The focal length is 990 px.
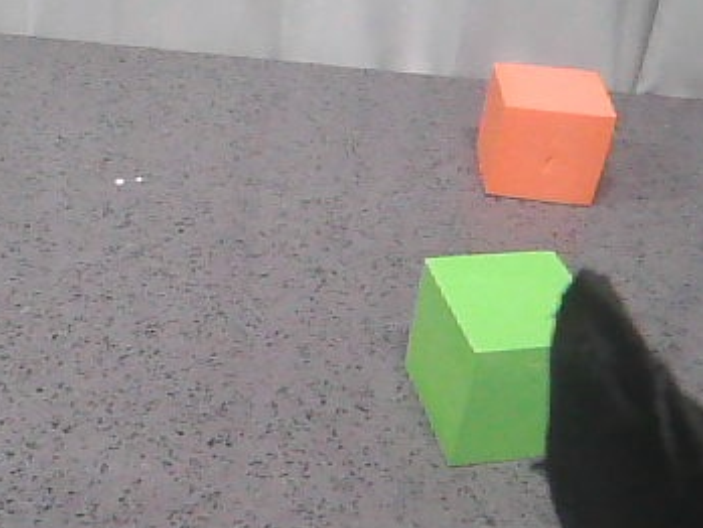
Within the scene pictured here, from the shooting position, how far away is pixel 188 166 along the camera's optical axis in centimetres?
58.2

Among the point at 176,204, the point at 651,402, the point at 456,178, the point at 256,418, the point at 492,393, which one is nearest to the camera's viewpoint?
the point at 651,402

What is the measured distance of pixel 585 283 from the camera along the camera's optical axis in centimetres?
10.5

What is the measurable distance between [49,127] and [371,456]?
1.029 ft

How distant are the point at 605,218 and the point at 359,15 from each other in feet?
0.767

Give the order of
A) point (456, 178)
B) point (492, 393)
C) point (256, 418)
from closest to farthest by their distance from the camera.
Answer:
point (492, 393) < point (256, 418) < point (456, 178)

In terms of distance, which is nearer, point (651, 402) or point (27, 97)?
point (651, 402)

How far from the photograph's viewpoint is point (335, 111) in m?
0.656

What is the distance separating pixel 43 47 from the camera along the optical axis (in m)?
0.688

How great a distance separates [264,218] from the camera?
0.547 m

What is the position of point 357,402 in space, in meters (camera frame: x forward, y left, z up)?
(0.442, -0.002, -0.060)

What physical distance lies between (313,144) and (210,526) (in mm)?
297

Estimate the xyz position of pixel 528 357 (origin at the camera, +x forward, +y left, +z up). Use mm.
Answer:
(391, -68, -35)

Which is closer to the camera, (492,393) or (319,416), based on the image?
(492,393)

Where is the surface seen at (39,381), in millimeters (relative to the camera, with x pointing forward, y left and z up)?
(428, 136, -51)

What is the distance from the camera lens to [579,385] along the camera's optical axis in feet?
0.345

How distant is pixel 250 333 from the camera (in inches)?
18.49

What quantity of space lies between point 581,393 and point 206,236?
0.435 m

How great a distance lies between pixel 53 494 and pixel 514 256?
0.213 m

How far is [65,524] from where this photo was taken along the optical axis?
1.224ft

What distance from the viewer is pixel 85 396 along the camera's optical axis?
0.425 metres

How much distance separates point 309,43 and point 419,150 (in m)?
0.141
